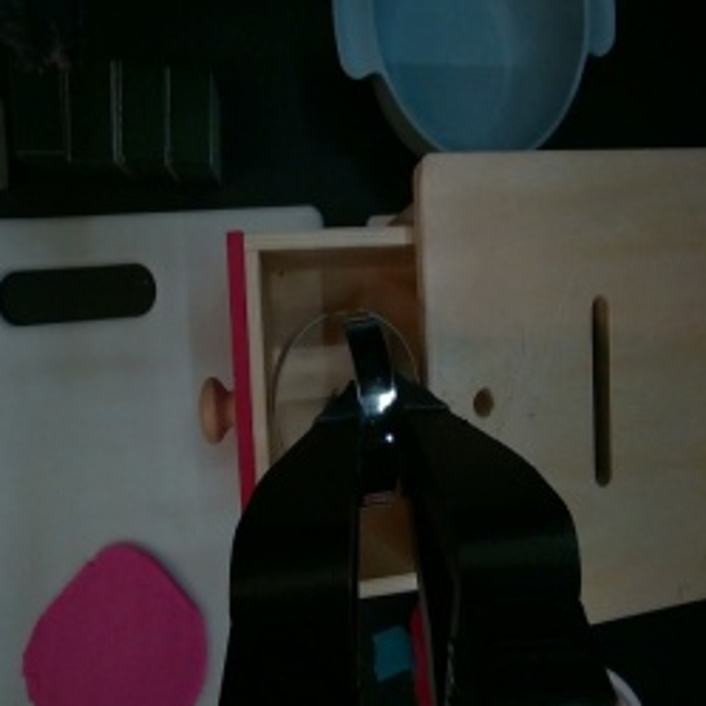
Question: Does the spot at pixel 557,395 appear closer to the camera than the spot at pixel 97,418 in this picture? Write 1 for yes and 0 for no.
Answer: 1

Question: Depth to the blue-grey bowl at pixel 472,60, please. A rough figure will do.
Answer: approximately 27 cm

Question: Is the spot at pixel 472,324 or the spot at pixel 72,239 the nearer one?
Answer: the spot at pixel 472,324

